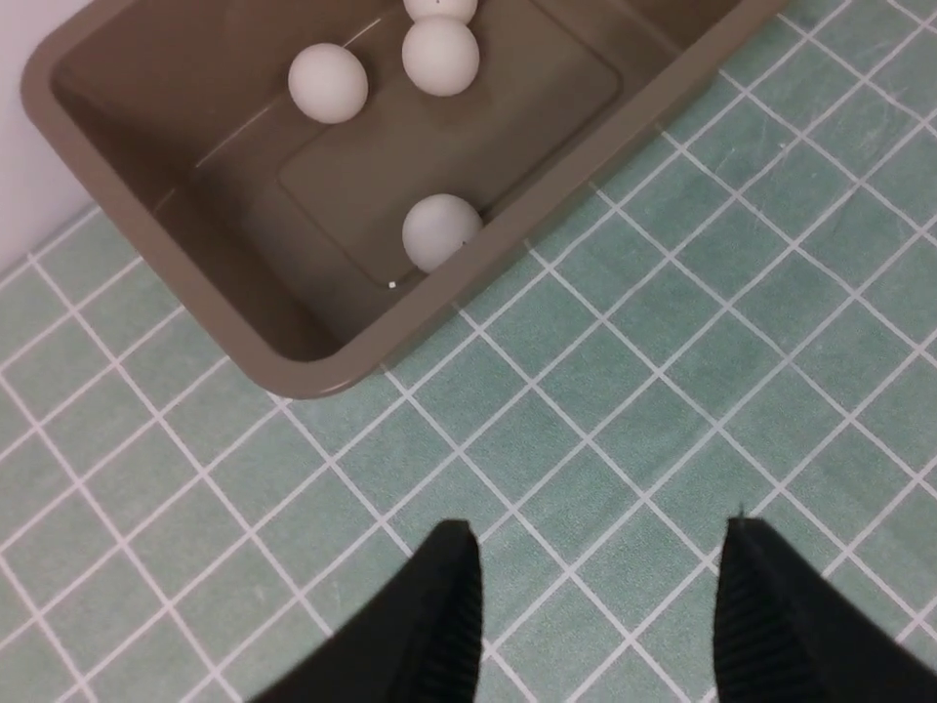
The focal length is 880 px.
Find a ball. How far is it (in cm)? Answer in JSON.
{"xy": [328, 86], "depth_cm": 44.4}
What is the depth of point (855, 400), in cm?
40.9
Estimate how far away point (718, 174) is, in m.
0.452
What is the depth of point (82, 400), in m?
0.440
